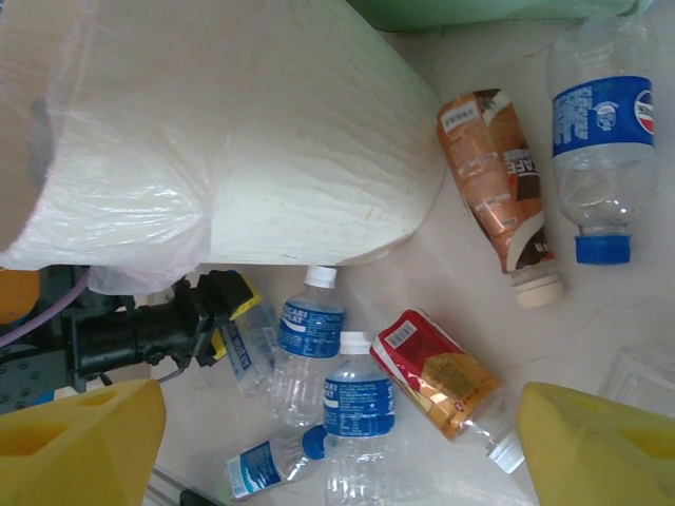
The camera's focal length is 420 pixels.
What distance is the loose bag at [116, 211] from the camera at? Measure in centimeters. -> Looks like 18.8 cm.
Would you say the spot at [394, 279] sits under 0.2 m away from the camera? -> No
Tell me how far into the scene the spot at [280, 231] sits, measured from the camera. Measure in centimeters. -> It's 28.3 cm away.
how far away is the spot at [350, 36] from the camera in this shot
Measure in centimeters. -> I'd say 26.8 cm.
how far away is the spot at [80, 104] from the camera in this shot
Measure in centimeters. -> About 15.6 cm.
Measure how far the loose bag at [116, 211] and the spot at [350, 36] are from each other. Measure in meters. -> 0.183 m
